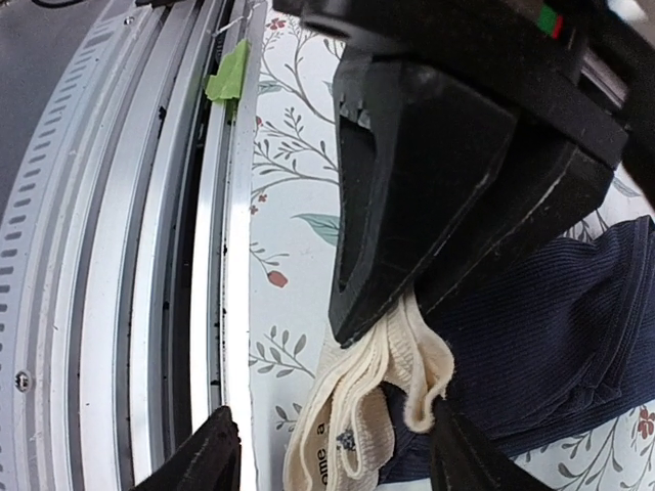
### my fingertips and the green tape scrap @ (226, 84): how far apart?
20.2 cm.

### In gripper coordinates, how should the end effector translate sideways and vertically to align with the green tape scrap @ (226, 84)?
Left by 6.7 cm, up by 9.4 cm.

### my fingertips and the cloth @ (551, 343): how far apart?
8.5 cm.

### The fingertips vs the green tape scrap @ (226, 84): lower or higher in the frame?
Lower.

